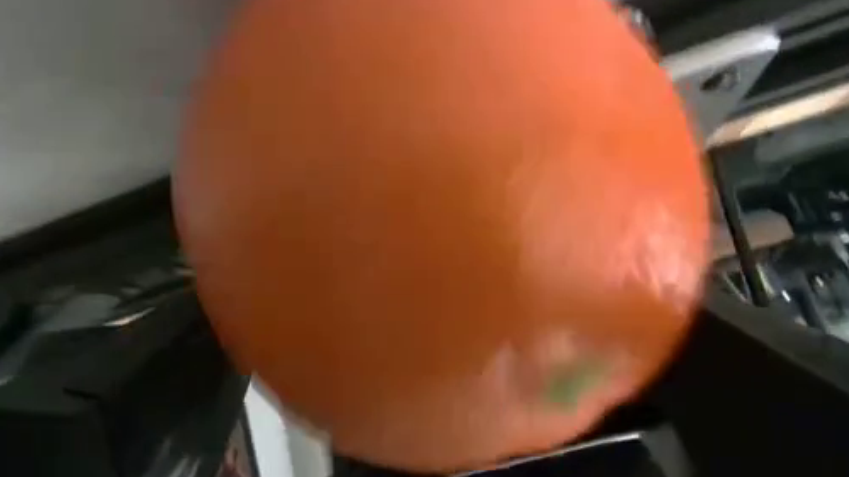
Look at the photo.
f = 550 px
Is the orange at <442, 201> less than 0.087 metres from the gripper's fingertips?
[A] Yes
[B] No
A
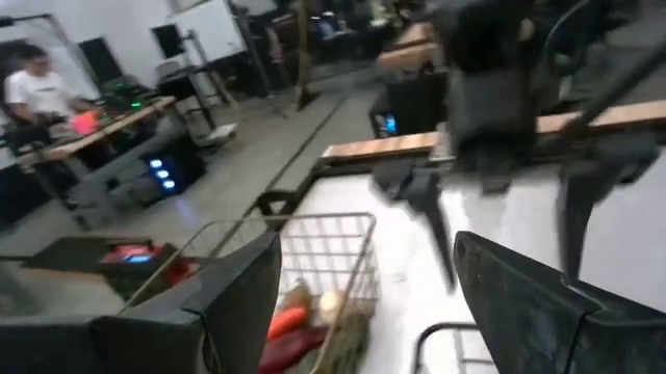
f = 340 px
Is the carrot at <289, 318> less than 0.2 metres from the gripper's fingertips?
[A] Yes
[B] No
B
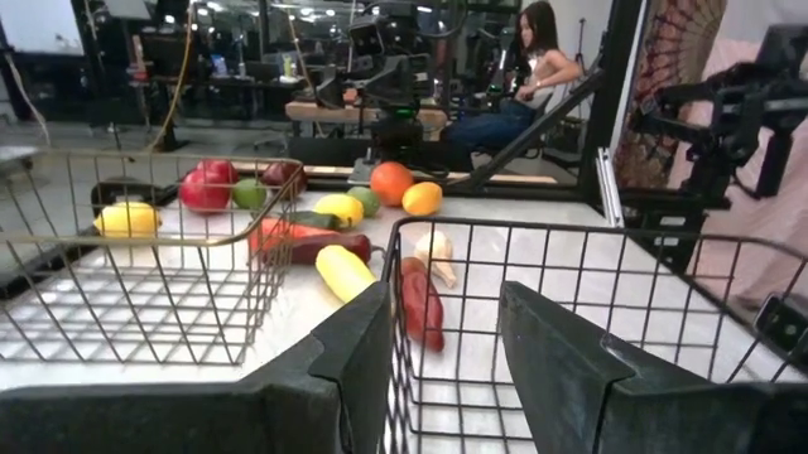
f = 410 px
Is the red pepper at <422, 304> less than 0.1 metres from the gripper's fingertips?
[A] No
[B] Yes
A
